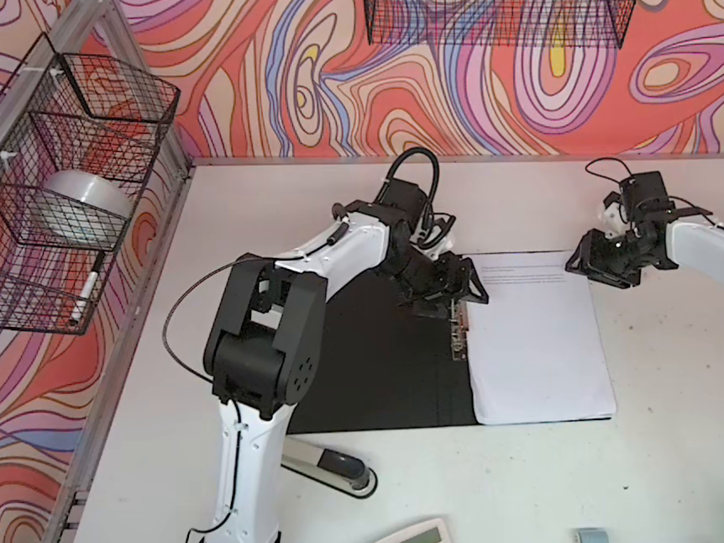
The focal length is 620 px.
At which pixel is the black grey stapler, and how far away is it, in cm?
(344, 472), 79.4 cm
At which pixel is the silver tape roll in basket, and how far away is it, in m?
(79, 207), 0.716 m
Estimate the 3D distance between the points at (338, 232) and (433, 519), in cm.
38.9
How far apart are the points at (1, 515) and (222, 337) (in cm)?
46.5
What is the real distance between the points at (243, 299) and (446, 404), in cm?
42.8
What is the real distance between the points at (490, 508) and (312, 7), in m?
0.82
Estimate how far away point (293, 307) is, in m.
0.57
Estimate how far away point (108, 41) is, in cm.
102.0
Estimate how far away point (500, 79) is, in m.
1.16
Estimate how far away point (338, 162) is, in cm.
127.5
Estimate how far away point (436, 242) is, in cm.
89.8
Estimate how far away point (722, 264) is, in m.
0.68
